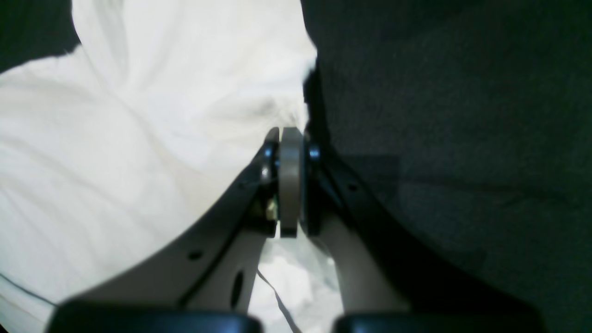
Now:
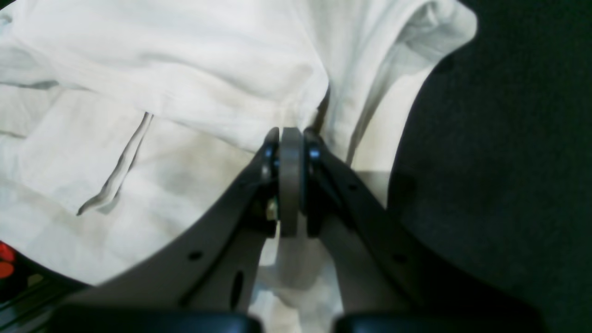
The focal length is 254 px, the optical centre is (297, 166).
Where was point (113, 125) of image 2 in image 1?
hidden
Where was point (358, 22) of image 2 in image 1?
hidden
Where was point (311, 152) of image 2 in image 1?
on the gripper
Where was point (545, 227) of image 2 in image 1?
out of view
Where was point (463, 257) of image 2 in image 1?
out of view
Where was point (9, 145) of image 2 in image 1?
hidden
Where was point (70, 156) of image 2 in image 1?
out of view
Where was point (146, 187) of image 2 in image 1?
out of view
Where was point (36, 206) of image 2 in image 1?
out of view
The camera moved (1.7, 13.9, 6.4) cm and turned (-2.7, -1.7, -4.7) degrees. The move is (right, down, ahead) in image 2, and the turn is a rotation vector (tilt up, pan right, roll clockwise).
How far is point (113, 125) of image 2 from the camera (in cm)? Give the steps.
In image 1: hidden, so can't triangulate
Depth by eye ≈ 16.1 cm
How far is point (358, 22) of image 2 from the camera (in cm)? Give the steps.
In image 1: hidden, so can't triangulate
Depth by eye ≈ 11.8 cm
